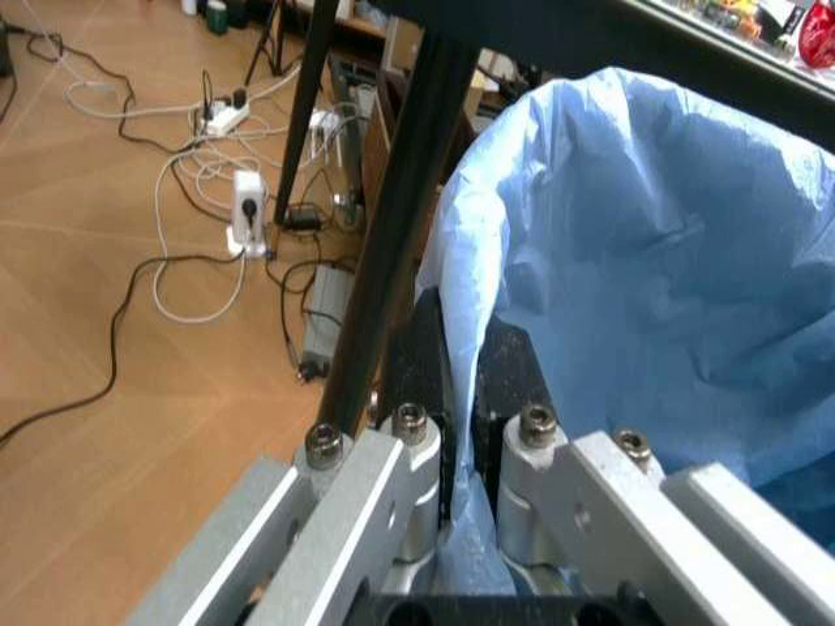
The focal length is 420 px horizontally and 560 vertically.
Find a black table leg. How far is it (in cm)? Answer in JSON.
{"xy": [445, 65], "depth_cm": 29.8}
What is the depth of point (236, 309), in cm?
103.1
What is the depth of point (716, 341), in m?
0.191
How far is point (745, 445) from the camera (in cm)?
19.2
